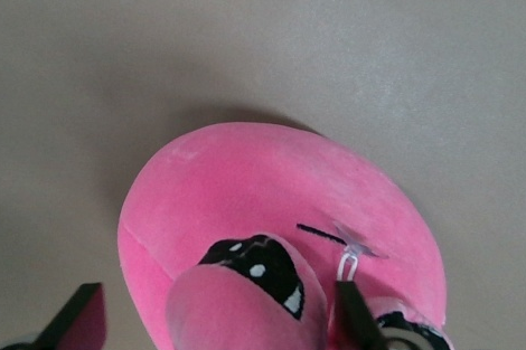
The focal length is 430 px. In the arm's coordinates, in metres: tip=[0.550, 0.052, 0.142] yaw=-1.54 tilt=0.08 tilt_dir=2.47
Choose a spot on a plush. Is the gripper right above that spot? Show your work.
Plush: at (246, 217)
Going straight down, the gripper lands at: (228, 244)
Gap right in the image ~ 0.008 m
Gap up in the image ~ 0.011 m
Image right, in the arm's axes = (cos(yaw), sin(yaw)) = (cos(-1.54), sin(-1.54)) = (0.031, -1.000)
Image up, in the arm's axes = (-sin(yaw), cos(yaw)) = (1.000, 0.031)
Move = gap right * image right + gap up * image up = 0.008 * (0.031, -1.000) + 0.011 * (1.000, 0.031) = (0.011, -0.008) m
Target = tip + move = (0.550, 0.052) + (0.011, -0.008) = (0.561, 0.044) m
Length of the move = sqrt(0.011**2 + (-0.008)**2) = 0.014 m
Lined up (within 0.02 m)? 0.014 < 0.02, so yes
